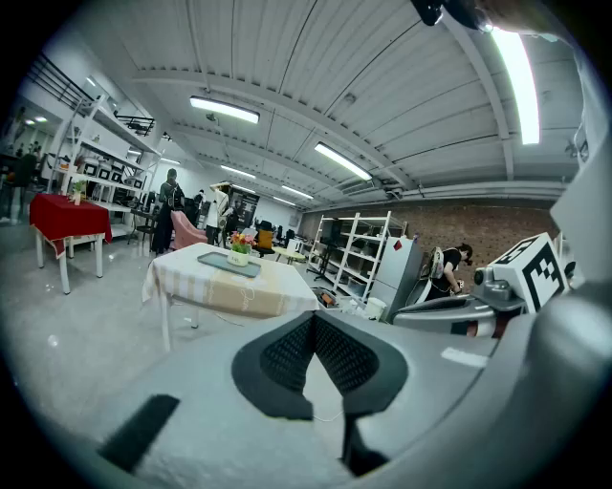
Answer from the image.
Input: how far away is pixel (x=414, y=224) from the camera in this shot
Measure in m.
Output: 2.69
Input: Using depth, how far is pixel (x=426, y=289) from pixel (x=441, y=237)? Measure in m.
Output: 1.52
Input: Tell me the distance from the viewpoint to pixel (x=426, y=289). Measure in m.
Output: 1.29
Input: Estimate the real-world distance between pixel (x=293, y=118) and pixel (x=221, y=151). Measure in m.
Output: 3.25
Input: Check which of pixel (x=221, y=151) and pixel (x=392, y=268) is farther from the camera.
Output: pixel (x=221, y=151)
